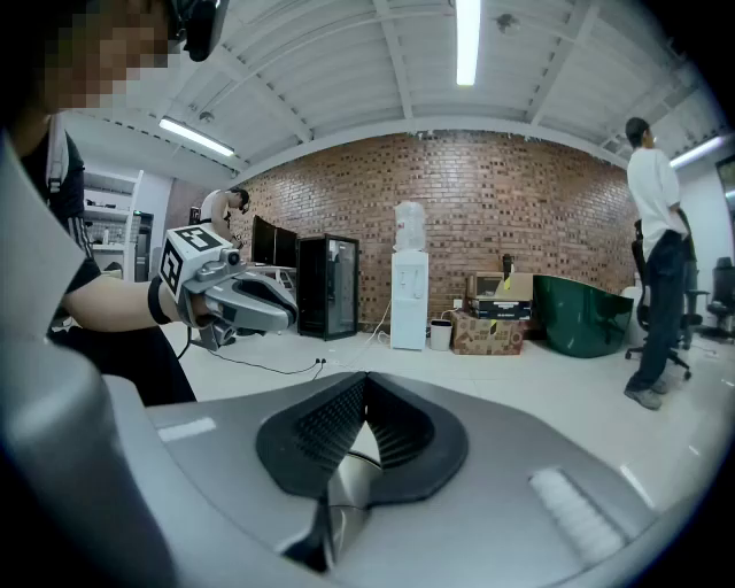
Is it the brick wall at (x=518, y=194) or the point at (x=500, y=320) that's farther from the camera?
The brick wall at (x=518, y=194)
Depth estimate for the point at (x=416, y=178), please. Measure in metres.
About 1.719 metres
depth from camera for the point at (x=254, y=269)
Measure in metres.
About 1.659 metres
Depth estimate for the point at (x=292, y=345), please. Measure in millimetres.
About 1514 millimetres
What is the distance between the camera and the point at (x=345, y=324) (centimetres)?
About 182.1 centimetres
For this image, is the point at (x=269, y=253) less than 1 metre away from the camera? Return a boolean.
False
